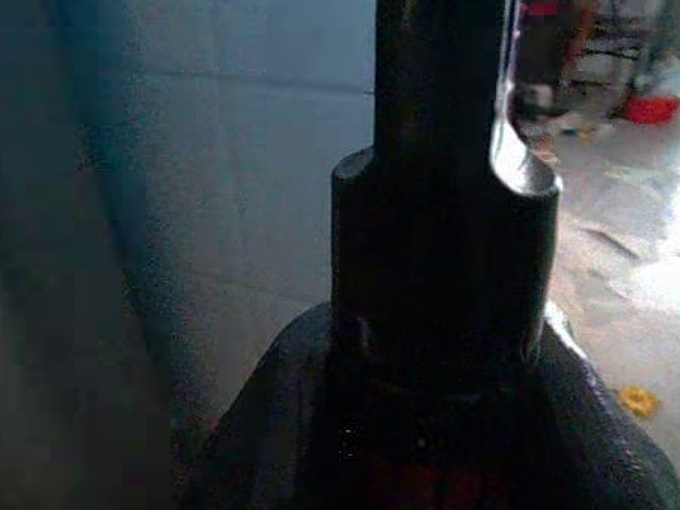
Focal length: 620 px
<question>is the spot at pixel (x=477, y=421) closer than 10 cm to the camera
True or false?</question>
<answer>True</answer>
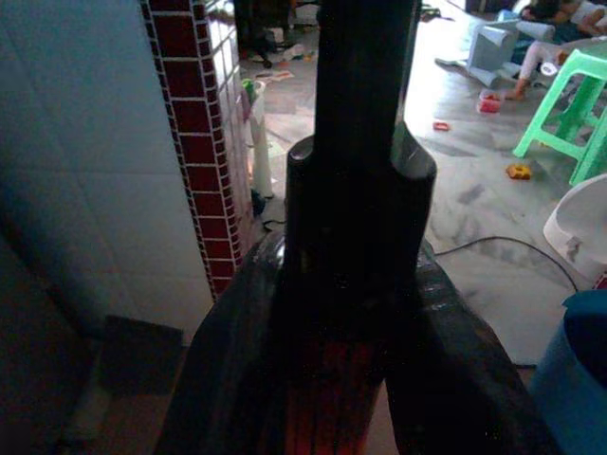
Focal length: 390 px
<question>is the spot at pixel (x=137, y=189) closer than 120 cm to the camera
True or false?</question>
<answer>True</answer>
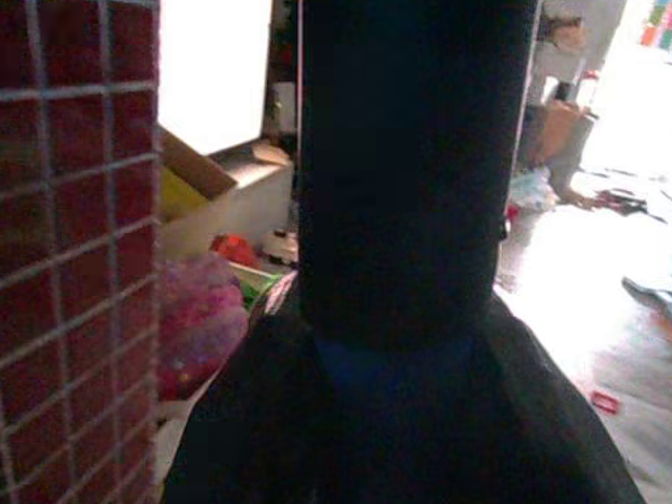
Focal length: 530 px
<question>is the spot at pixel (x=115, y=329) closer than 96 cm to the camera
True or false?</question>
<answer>True</answer>
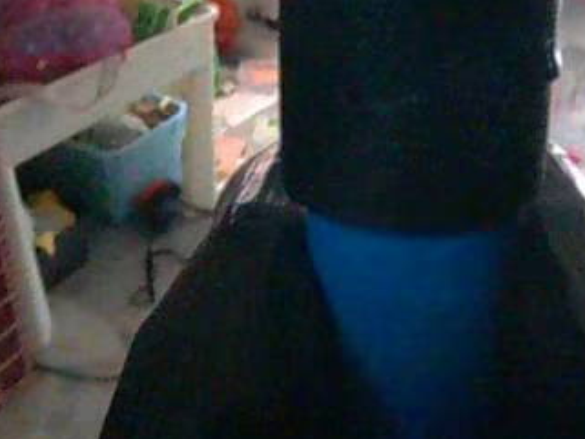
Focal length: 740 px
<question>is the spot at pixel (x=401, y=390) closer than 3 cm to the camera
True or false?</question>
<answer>False</answer>
